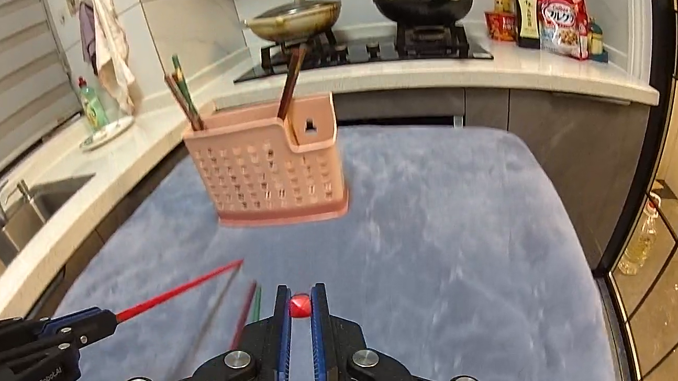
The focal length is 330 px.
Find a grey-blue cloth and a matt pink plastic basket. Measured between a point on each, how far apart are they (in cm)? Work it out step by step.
Grey-blue cloth: pixel (456, 260), depth ≈ 32.0 cm
Matt pink plastic basket: pixel (261, 177), depth ≈ 39.6 cm
Gap across the image ≈ 23.6 cm
Depth gap = 39.6 − 32.0 = 7.6 cm
Total distance = √(gap across the image² + depth gap²) = √(23.6² + 7.6²) = 24.8 cm
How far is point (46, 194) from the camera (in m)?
0.70
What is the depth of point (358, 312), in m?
0.30
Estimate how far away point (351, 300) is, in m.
0.32
